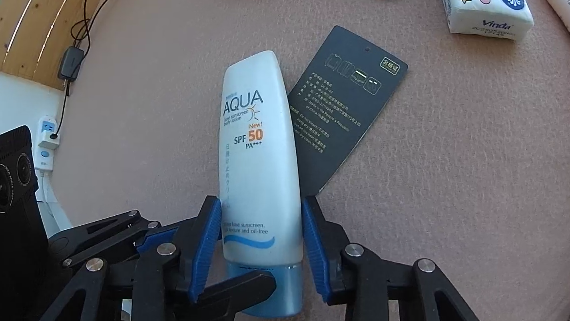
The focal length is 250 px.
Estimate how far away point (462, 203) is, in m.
0.08
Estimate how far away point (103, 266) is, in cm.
6.3
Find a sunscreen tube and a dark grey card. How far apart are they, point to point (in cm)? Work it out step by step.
Sunscreen tube: at (259, 196), depth: about 11.2 cm
Dark grey card: at (352, 77), depth: about 12.2 cm
Difference in the image plane: about 7.7 cm
Depth difference = 12.2 - 11.2 = 1.0 cm
Distance = sqrt(difference in the image plane^2 + depth difference^2) = sqrt(7.7^2 + 1.0^2) = 7.8 cm
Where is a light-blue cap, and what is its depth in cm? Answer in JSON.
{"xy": [285, 301], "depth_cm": 9.6}
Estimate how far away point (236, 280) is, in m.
0.09
